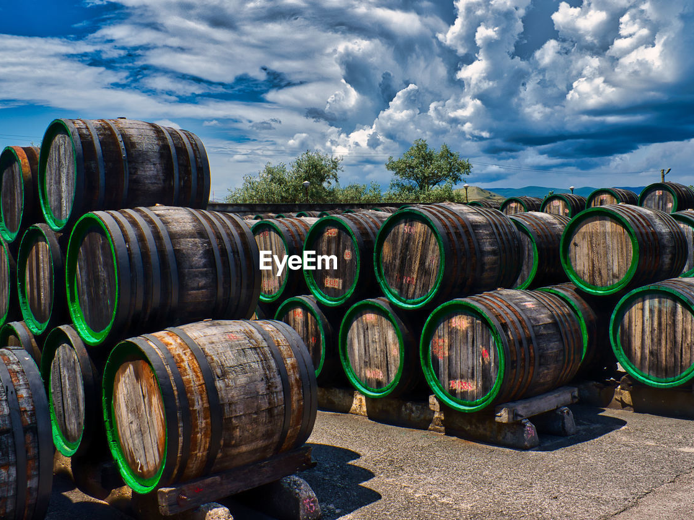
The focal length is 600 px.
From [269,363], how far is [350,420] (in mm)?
3474

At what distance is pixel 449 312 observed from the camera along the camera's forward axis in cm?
671

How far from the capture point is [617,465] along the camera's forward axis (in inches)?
226

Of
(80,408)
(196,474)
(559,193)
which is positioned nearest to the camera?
(196,474)

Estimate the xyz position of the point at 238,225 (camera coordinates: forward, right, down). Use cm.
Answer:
(568, -103, -33)

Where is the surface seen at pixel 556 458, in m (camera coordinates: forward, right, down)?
(5.95, 2.11, 2.00)

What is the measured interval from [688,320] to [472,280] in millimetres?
2635

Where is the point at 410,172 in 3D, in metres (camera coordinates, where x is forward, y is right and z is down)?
(54.76, 5.87, -8.08)

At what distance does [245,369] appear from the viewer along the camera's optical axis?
14.6 ft

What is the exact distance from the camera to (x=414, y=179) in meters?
55.0

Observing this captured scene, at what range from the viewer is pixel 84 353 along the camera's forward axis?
5.32 metres

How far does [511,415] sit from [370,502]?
1.96 meters

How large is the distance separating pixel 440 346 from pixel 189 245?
3136 millimetres

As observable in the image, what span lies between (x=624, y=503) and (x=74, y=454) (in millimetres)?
4780

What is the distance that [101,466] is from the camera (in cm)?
518

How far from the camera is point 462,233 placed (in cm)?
685

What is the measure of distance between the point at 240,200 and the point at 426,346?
1612 inches

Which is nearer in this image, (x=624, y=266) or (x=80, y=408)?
(x=80, y=408)

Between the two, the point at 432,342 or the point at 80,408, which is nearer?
the point at 80,408

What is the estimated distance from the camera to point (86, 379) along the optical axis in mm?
5244

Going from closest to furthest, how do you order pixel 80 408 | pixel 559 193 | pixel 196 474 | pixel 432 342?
pixel 196 474 < pixel 80 408 < pixel 432 342 < pixel 559 193

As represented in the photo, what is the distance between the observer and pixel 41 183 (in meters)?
6.23

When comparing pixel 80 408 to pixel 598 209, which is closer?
pixel 80 408
